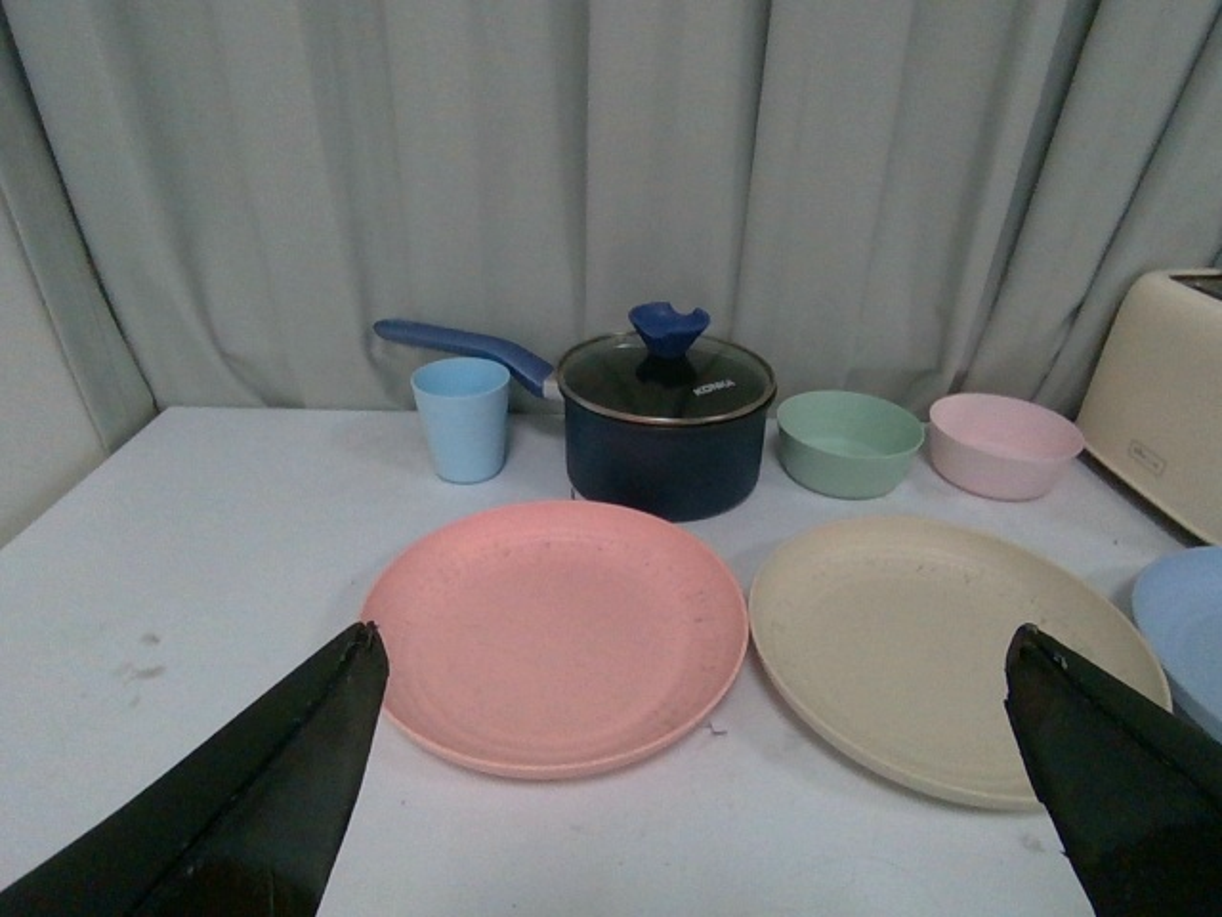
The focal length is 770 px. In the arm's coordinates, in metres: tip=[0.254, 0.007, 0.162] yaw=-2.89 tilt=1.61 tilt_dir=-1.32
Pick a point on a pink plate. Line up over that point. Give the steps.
Pink plate: pixel (556, 633)
Going straight down, the gripper lands: below the image
Offset right in the image ≈ -0.033 m
Offset up in the image ≈ 0.282 m
Image right, in the arm's axes = (cos(yaw), sin(yaw)) = (cos(-2.89), sin(-2.89)) = (-0.969, -0.249)
Image up, in the arm's axes = (-sin(yaw), cos(yaw)) = (0.249, -0.969)
Move = offset right × image right + offset up × image up = -0.033 × (-0.969, -0.249) + 0.282 × (0.249, -0.969) = (0.102, -0.265) m
New position = tip + move = (0.254, 0.007) + (0.102, -0.265) = (0.356, -0.258) m
Distance to move = √(0.102² + (-0.265)²) = 0.284 m
Already lined up (within 0.02 m)? 0.284 ≥ 0.02, so no
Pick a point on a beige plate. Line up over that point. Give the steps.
Beige plate: pixel (946, 652)
Going straight down, the gripper lands: below the image
Offset right in the image ≈ 0.199 m
Offset up in the image ≈ 0.267 m
Image right, in the arm's axes = (cos(yaw), sin(yaw)) = (cos(-2.89), sin(-2.89)) = (-0.969, -0.249)
Image up, in the arm's axes = (-sin(yaw), cos(yaw)) = (0.249, -0.969)
Move = offset right × image right + offset up × image up = 0.199 × (-0.969, -0.249) + 0.267 × (0.249, -0.969) = (-0.126, -0.308) m
New position = tip + move = (0.254, 0.007) + (-0.126, -0.308) = (0.128, -0.301) m
Distance to move = √((-0.126)² + (-0.308)²) = 0.333 m
Already lined up (within 0.02 m)? 0.333 ≥ 0.02, so no
